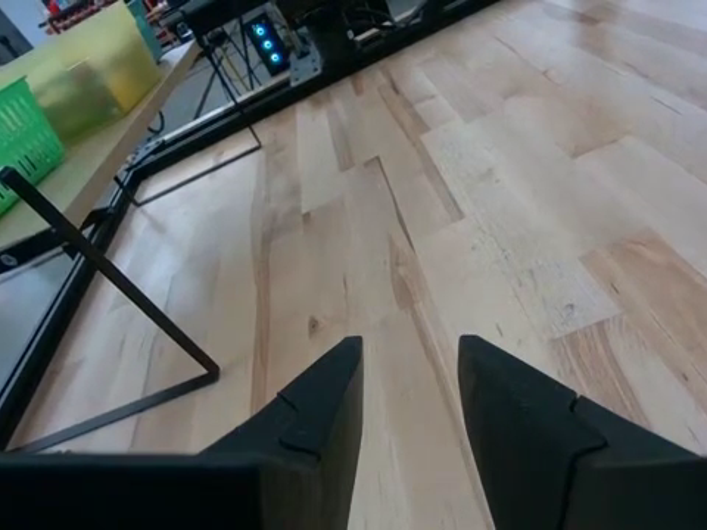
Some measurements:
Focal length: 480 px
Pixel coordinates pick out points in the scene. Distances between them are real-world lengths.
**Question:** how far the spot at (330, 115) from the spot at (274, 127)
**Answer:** approx 0.101 meters

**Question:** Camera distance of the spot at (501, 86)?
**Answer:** Close to 0.471 meters.

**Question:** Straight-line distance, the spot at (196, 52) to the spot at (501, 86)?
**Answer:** Somewhere around 0.331 meters.

